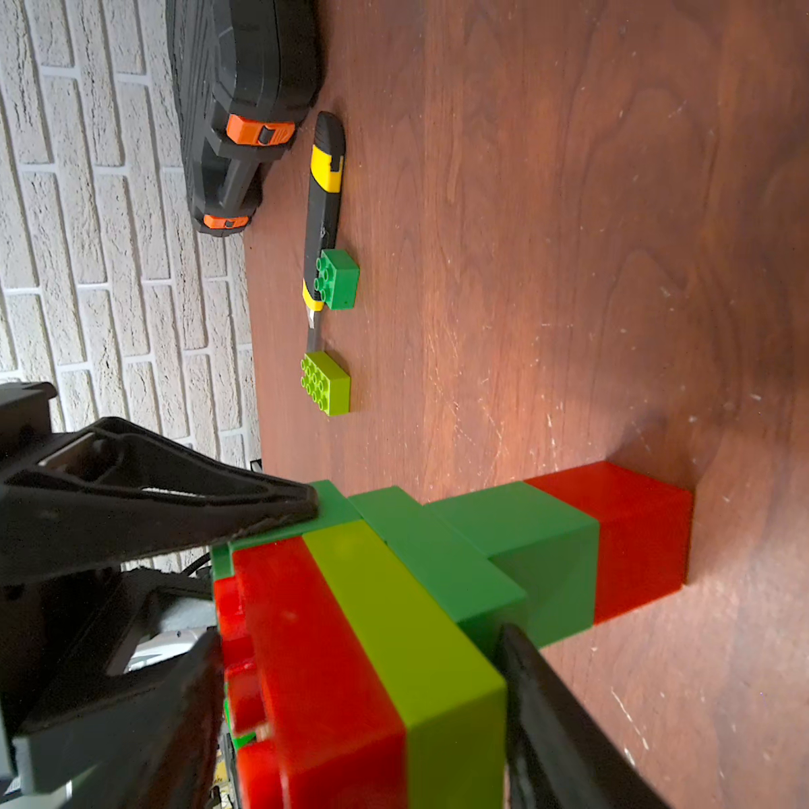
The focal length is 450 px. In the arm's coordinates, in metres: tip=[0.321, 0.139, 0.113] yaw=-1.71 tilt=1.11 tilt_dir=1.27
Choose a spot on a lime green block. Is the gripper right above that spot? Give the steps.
Lime green block: pixel (369, 609)
Going straight down, the gripper lands at: (572, 566)
Error right in the image ≈ -0.001 m
Error up in the image ≈ 0.010 m (measured in the arm's xy plane; from this camera angle, the point appears below the landing spot)
Image right, in the arm's axes = (cos(yaw), sin(yaw)) = (cos(-1.71), sin(-1.71)) = (-0.139, -0.990)
Image up, in the arm's axes = (-sin(yaw), cos(yaw)) = (0.990, -0.139)
Move = error right × image right + error up × image up = -0.001 × (-0.139, -0.990) + 0.010 × (0.990, -0.139) = (0.010, 0.000) m
New position = tip + move = (0.321, 0.139) + (0.010, 0.000) = (0.331, 0.139) m
Distance to move = √(0.010² + 0.000²) = 0.010 m
Lined up (within 0.02 m)? 0.010 < 0.02, so yes
